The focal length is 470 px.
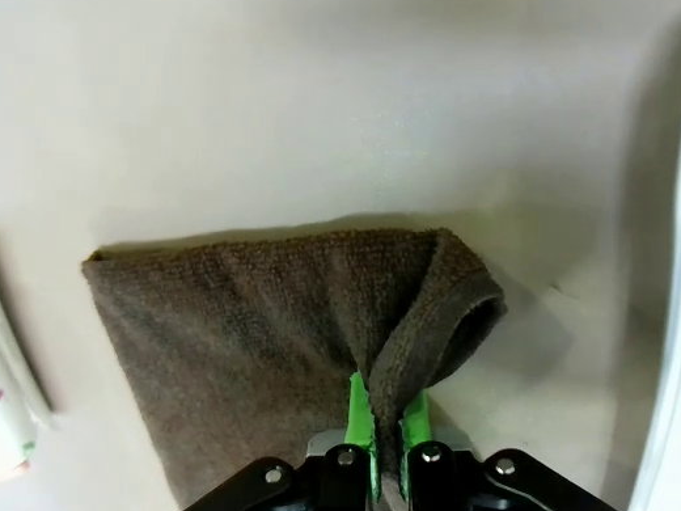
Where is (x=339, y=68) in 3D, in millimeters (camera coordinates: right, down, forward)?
(-1, -53, 130)

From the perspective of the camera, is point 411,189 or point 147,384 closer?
point 411,189

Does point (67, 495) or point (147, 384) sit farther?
point (67, 495)

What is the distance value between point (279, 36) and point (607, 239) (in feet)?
0.37

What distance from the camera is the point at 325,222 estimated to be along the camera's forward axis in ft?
0.48

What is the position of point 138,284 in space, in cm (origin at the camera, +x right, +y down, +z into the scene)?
(-7.4, 1.0, 16.3)

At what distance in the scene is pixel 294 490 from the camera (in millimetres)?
89

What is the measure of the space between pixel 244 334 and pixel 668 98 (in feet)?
0.48

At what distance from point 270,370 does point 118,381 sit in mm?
99

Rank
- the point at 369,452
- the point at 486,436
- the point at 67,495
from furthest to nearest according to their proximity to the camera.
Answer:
the point at 67,495 > the point at 486,436 > the point at 369,452

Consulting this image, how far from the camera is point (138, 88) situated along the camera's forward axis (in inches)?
5.80

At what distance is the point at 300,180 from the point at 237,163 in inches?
0.85

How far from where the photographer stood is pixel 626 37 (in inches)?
4.15

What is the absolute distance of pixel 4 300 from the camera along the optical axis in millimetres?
208

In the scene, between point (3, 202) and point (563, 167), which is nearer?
point (563, 167)

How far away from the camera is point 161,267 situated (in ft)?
0.52

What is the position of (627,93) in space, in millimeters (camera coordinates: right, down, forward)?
(79, -46, 111)

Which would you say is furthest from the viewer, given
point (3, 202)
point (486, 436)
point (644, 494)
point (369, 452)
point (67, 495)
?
point (67, 495)

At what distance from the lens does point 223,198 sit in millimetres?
154

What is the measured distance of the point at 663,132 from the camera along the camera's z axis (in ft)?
0.36

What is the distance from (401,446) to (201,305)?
80 millimetres

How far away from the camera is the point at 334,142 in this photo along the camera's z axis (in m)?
0.14

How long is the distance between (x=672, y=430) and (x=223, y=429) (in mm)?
170
